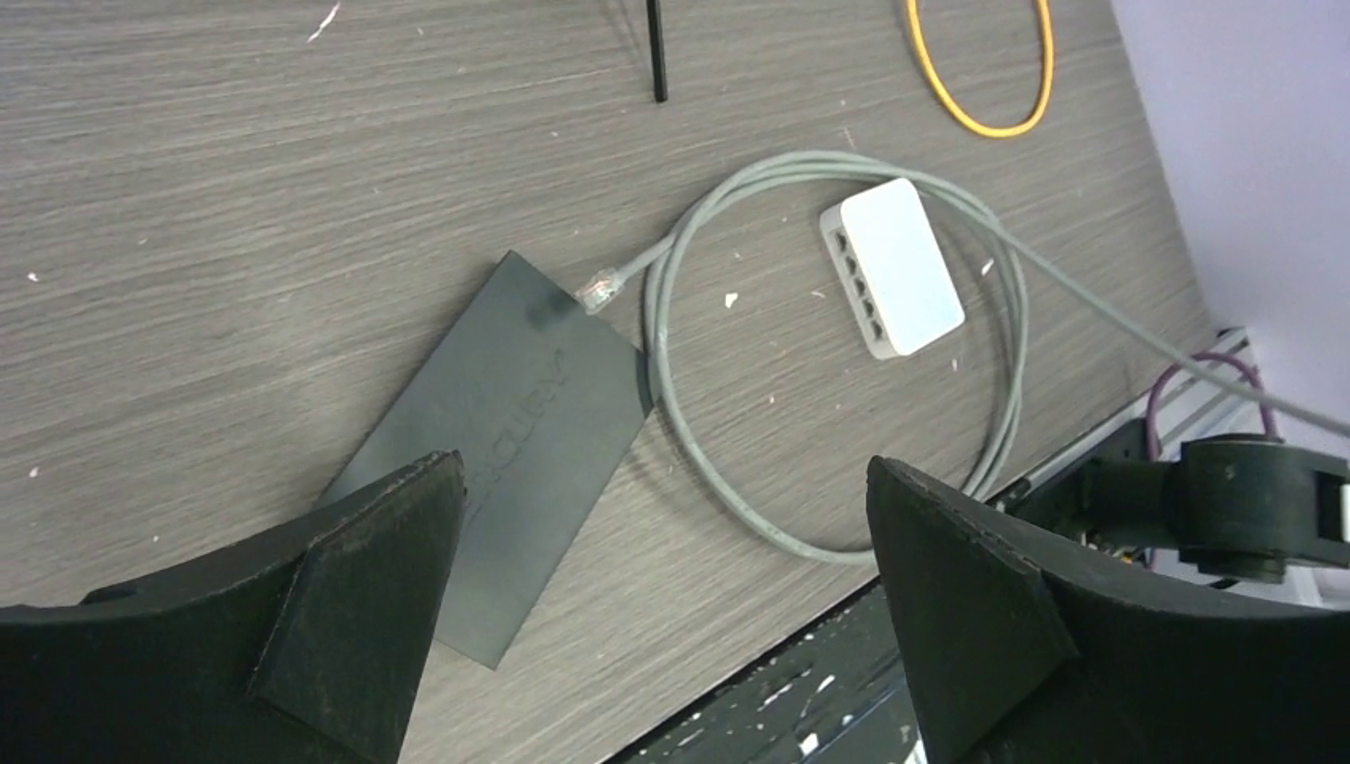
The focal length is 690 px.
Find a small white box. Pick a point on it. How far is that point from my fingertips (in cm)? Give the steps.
Where the fingertips would meet: at (663, 469), depth: about 14.9 cm
Small white box: at (874, 229), depth: about 42.6 cm
Forward = object depth - fingertip depth = 42.6 - 14.9 = 27.7 cm
Right of the fingertips: about 12.7 cm
Down from the fingertips: about -11.5 cm
Total distance = sqrt(forward^2 + right^2 + down^2) = sqrt(27.7^2 + 12.7^2 + (-11.5)^2) = 32.6 cm
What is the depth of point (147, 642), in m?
0.060
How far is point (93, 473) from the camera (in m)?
0.255
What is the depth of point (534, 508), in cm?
30.6
